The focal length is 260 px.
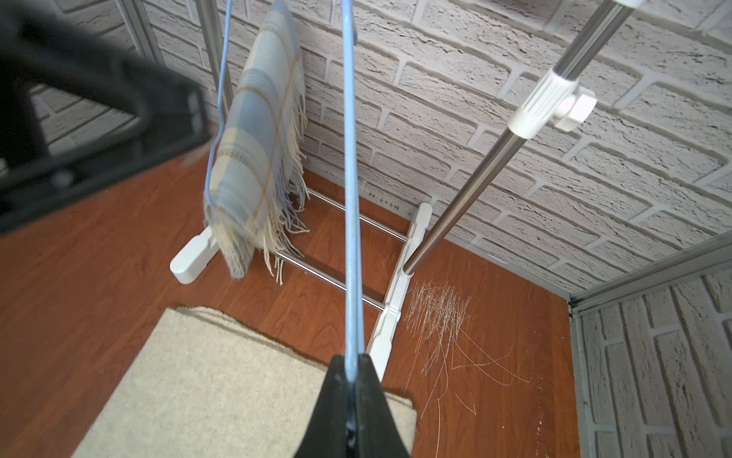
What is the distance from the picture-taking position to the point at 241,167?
0.928 ft

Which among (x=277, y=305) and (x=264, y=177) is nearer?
(x=264, y=177)

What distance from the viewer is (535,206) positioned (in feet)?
1.705

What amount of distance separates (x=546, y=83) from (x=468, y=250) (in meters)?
0.460

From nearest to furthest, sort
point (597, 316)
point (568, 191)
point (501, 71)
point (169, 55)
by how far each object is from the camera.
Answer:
1. point (501, 71)
2. point (568, 191)
3. point (597, 316)
4. point (169, 55)

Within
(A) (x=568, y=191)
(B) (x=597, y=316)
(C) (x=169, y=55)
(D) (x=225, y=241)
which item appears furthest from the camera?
(C) (x=169, y=55)

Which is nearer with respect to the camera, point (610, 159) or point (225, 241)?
point (225, 241)

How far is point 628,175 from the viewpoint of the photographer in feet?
1.372

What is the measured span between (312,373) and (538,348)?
0.460 m

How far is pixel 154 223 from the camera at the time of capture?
52.4cm

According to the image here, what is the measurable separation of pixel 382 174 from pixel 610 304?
550mm

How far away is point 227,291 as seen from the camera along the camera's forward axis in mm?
480

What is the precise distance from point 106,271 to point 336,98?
525 mm

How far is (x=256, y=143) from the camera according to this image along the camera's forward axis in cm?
31.1

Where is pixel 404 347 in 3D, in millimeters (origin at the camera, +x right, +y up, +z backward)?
(96, -213, -477)

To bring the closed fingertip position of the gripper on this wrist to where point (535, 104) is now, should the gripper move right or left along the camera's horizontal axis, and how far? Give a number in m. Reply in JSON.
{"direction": "right", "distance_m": 0.157}

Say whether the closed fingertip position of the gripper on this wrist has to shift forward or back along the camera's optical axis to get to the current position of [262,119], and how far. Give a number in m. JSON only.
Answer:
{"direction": "forward", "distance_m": 0.229}

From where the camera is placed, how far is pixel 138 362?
391 millimetres

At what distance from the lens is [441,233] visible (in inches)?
14.95

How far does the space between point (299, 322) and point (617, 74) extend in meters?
0.591

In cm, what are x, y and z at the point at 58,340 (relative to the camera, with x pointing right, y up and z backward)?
(-45.4, -16.7, -39.5)

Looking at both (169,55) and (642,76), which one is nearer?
(642,76)

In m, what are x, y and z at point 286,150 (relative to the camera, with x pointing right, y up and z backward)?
(-0.108, 0.111, -0.416)

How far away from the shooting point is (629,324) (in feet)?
1.608

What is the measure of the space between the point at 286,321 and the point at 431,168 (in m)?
0.411

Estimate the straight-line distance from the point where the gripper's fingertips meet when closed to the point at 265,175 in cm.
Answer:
28.3

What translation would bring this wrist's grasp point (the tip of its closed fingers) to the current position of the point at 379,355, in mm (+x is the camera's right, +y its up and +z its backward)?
(44, -150, -330)
